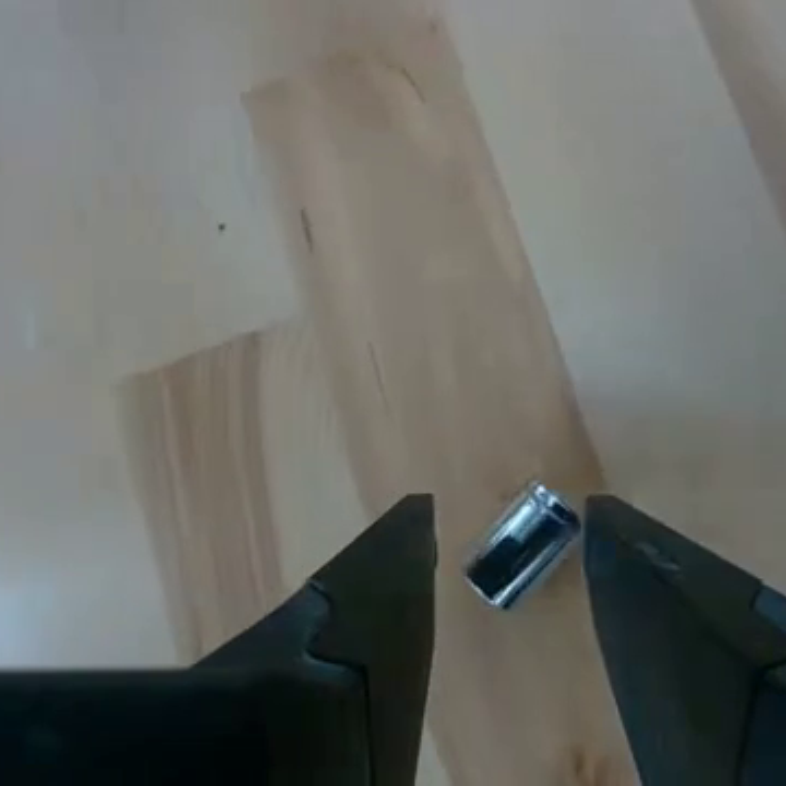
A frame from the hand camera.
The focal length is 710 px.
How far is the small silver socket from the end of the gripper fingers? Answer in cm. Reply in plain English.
1.0 centimeters.
